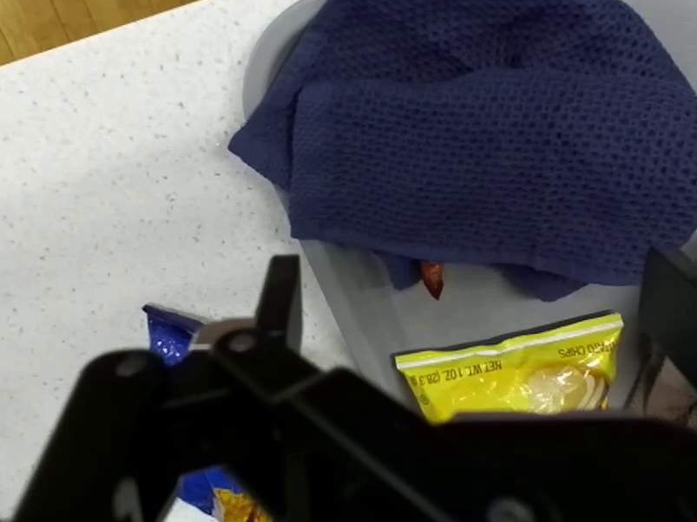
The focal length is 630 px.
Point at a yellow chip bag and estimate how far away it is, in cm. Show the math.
Position in the image: (538, 373)
Edges: (417, 399), (615, 357)
Apparent size = sqrt((615 - 417)^2 + (399 - 357)^2) = 202 px
Actual size ≈ 11.5 cm
Depth = focal length * actual size / apparent size = 630 * 11.5 / 202 = 35.9 cm
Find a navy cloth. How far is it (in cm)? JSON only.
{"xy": [480, 130], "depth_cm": 28.6}
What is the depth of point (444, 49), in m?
0.309
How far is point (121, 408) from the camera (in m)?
0.095
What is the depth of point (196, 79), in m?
0.339
